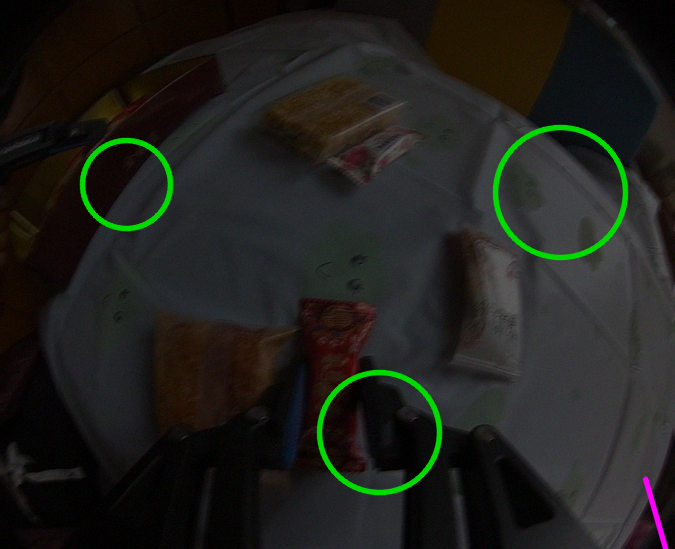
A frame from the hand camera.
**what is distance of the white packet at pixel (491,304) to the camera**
The camera is 4.7 inches from the white packet at pixel (491,304).

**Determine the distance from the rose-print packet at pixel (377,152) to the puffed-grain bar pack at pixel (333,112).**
Just about 2.0 inches.

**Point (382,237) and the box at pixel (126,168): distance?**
I'd say 8.6 inches.

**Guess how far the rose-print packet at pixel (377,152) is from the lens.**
The depth is 5.9 inches.

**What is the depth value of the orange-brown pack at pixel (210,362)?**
It's 3.9 inches away.

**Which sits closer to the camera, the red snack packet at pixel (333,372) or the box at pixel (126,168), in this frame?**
The red snack packet is the nearer one.

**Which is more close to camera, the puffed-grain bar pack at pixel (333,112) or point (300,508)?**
Point (300,508) is closer.

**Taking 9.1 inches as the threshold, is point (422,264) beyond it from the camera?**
no

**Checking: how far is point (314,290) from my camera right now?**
I'd say 5.3 inches.

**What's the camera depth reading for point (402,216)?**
Somewhere near 6.0 inches.

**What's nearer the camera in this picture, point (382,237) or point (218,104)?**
Should be point (382,237).

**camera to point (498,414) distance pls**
I'd say 4.5 inches.

